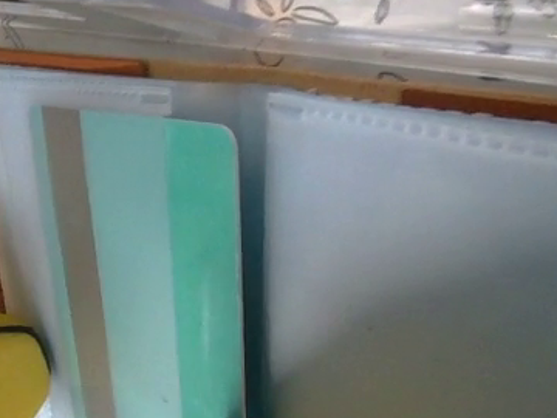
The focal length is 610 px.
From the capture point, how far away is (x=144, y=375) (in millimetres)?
103

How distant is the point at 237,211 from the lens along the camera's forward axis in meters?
0.079

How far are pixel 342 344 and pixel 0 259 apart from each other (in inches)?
3.55

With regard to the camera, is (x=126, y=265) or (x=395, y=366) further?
(x=126, y=265)

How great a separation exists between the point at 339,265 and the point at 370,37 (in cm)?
3.0

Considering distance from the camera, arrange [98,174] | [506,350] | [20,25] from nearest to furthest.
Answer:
[506,350], [98,174], [20,25]

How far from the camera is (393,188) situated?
0.223ft

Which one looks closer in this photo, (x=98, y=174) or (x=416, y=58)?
(x=416, y=58)

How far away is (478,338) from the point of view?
0.215 feet

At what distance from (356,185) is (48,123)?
6.2cm

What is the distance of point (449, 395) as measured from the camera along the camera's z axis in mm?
69

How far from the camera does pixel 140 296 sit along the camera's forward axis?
9.9 cm

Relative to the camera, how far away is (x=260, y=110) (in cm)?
7.8

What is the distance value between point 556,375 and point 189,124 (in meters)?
0.053

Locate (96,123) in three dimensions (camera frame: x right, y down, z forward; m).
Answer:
(-0.029, -0.014, 0.096)

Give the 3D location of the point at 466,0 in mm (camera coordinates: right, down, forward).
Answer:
(22, -24, 73)

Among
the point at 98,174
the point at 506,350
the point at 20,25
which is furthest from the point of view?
the point at 20,25

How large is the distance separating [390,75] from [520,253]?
3.0 centimetres

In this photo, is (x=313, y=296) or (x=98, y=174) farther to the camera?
(x=98, y=174)

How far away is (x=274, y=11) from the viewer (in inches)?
3.44

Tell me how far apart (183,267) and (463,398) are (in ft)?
0.140

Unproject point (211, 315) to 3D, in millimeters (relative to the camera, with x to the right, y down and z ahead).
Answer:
(-10, 15, 87)

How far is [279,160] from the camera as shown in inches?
3.02
